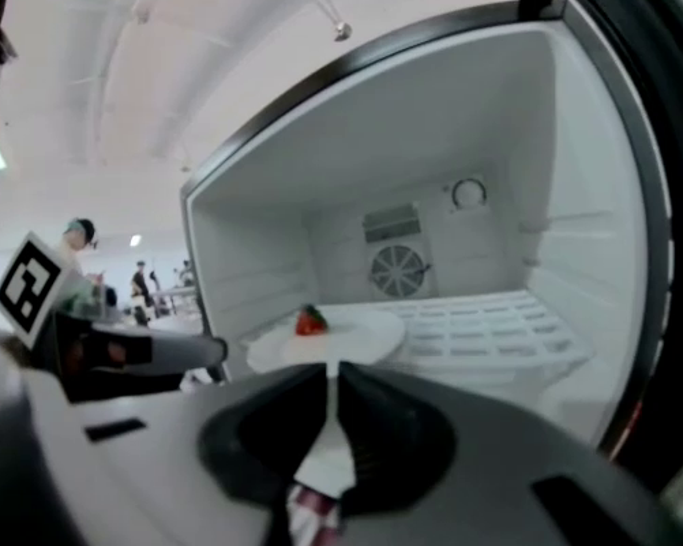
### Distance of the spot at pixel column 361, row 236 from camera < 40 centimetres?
Yes.

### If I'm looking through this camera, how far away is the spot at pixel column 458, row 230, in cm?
26.1 centimetres.

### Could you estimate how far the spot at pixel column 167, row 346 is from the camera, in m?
0.108 metres.

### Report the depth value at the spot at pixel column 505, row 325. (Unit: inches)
6.2 inches.

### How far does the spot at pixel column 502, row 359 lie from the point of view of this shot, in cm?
11.6 centimetres.

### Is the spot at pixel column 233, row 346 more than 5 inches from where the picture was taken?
Yes.

